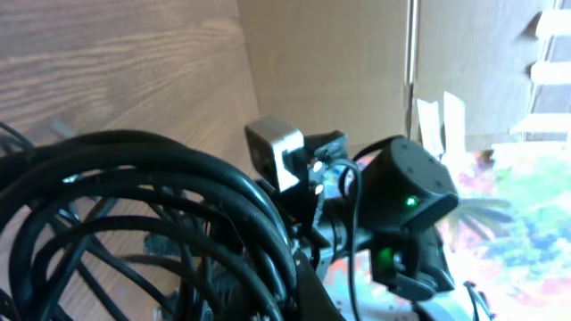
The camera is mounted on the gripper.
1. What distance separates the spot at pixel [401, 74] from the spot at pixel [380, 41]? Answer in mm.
Around 105 mm, point to point.
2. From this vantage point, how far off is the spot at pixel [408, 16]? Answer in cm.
70.9 cm.
